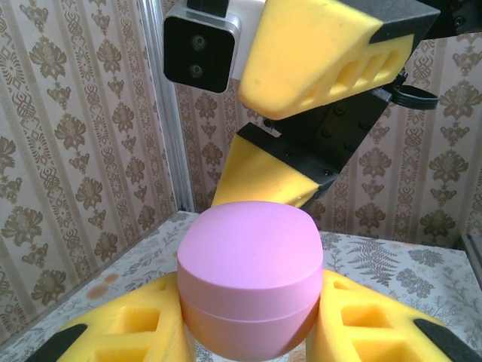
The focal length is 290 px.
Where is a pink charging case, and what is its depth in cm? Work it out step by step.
Pixel: (250, 256)
Edge pixels: (178, 281), (321, 281)
Apparent size = 321 - 178 = 143 px
Physical size ≈ 3.6 cm
Depth = focal length × physical size / apparent size = 290 × 3.6 / 143 = 7.3 cm
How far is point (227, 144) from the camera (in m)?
0.800
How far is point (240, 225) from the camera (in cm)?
8.5
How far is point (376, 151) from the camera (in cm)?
64.9
